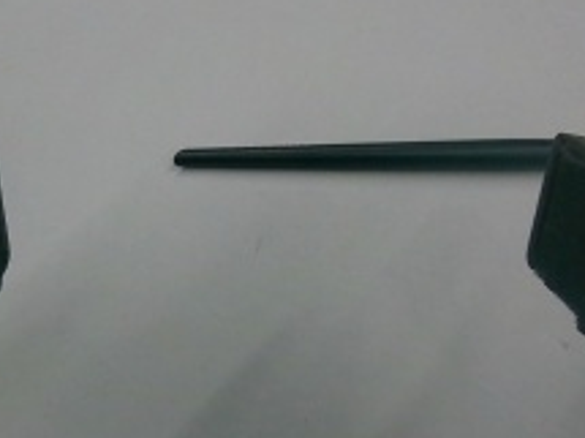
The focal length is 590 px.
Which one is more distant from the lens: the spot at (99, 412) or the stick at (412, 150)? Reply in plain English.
Comparing the stick at (412, 150) and the spot at (99, 412), the more distant object is the stick at (412, 150).

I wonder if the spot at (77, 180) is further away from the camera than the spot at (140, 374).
yes

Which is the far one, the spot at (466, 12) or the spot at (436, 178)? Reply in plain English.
Comparing how far the spot at (466, 12) and the spot at (436, 178) are from the camera, the farther is the spot at (466, 12).

